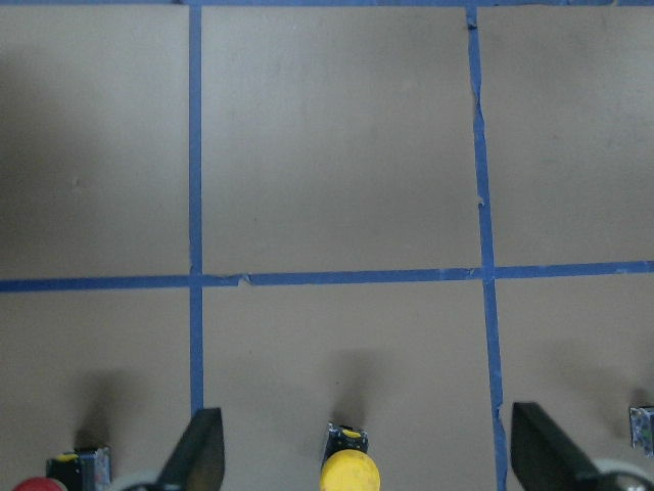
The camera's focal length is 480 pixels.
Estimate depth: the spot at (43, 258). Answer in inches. 15.1 in
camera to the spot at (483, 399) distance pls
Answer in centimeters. 38.3 cm
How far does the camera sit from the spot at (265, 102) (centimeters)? 40.5 cm
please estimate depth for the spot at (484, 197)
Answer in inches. 15.8 in
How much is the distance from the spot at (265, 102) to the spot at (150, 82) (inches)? 3.9 in
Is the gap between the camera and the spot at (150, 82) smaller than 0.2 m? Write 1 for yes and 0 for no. 0
